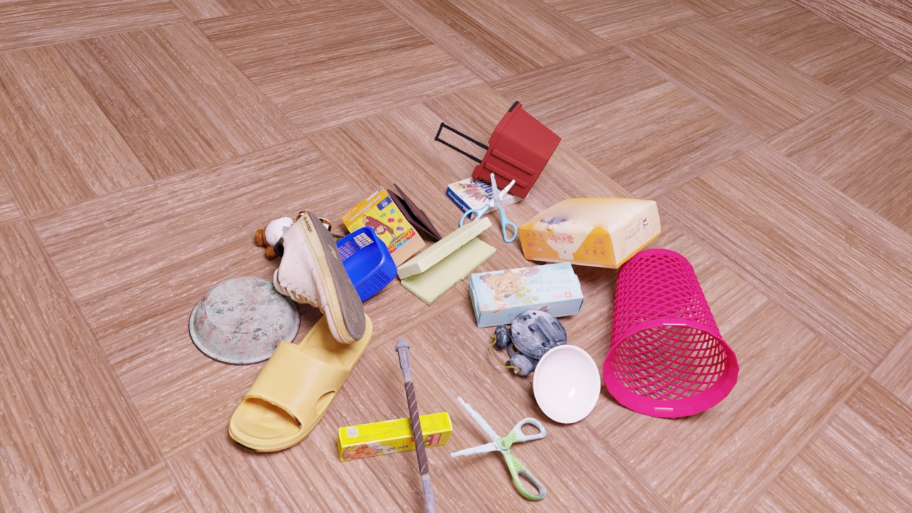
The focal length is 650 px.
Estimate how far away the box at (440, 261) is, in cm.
110.6
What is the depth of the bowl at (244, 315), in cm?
95.3
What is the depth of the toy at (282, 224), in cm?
106.0
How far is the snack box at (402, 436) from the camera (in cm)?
85.8
